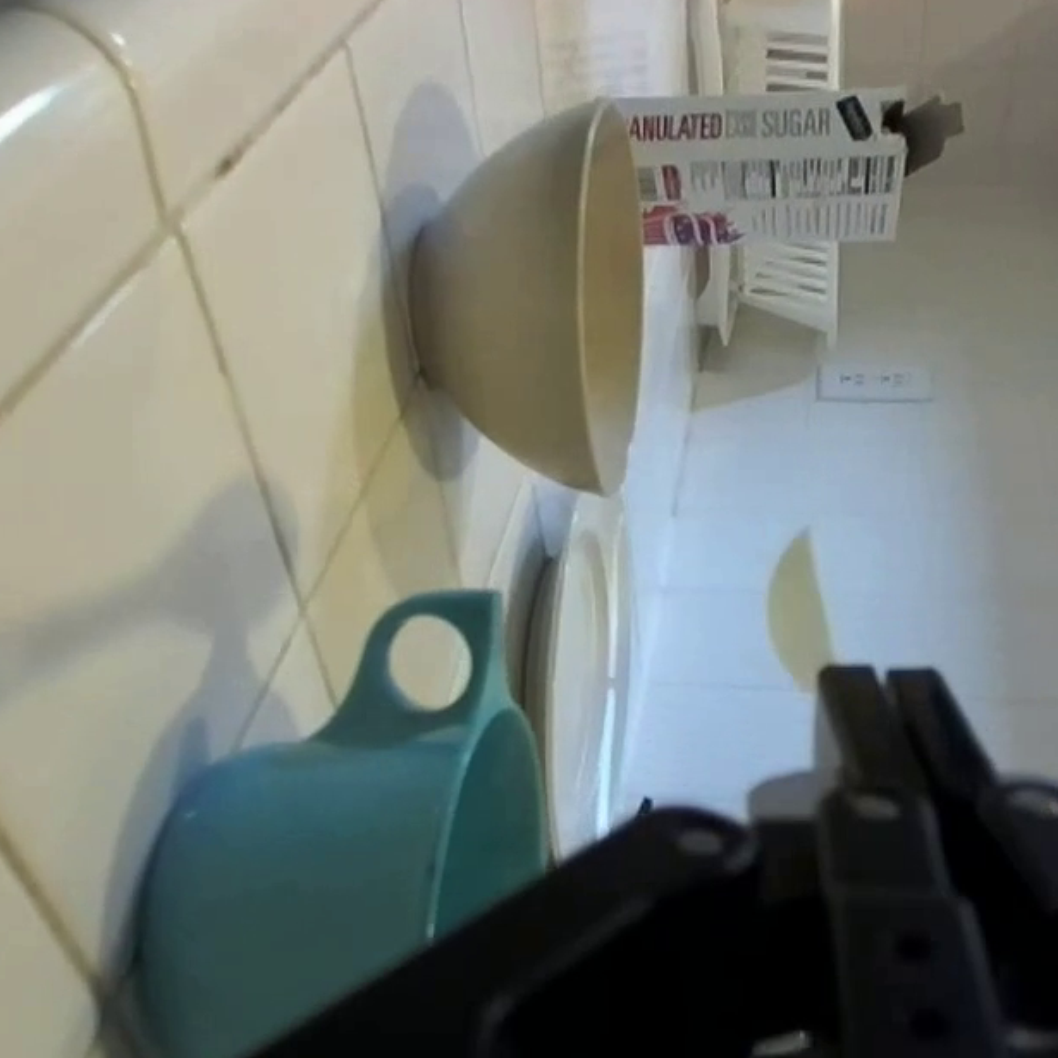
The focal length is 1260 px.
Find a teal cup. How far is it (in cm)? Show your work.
Location: (346, 836)
Edge pixels: (137, 943), (518, 709)
Apparent size = sqrt((518 - 137)^2 + (943 - 709)^2) = 447 px
Physical size ≈ 8.7 cm
Depth = focal length * physical size / apparent size = 1260 * 8.7 / 447 = 24.5 cm
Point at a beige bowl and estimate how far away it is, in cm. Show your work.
Location: (529, 248)
Edge pixels: (526, 133), (526, 463)
Apparent size = 463 - 133 = 330 px
Physical size ≈ 9.6 cm
Depth = focal length * physical size / apparent size = 1260 * 9.6 / 330 = 36.7 cm
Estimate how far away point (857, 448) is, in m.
1.248
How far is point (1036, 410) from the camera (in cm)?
127.2
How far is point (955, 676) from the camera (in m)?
1.013
